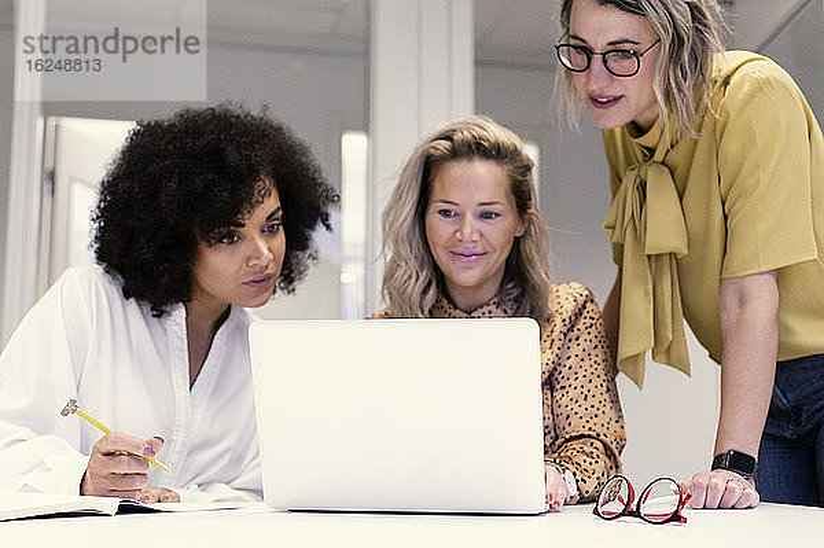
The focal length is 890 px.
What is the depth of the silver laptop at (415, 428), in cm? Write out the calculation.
Edges: (255, 417), (542, 413)
Actual size ≈ 31.4 cm
Apparent size = √((542 − 255)² + (417 − 413)²) = 287 px
Distance from the camera = focal length × actual size / apparent size = 890 × 31.4 / 287 = 97.4 cm
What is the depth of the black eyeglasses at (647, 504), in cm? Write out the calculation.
Edges: (598, 497), (690, 500)
Actual size ≈ 10.6 cm
Apparent size = √((690 − 598)² + (500 − 497)²) = 92 px
Distance from the camera = focal length × actual size / apparent size = 890 × 10.6 / 92 = 102.5 cm
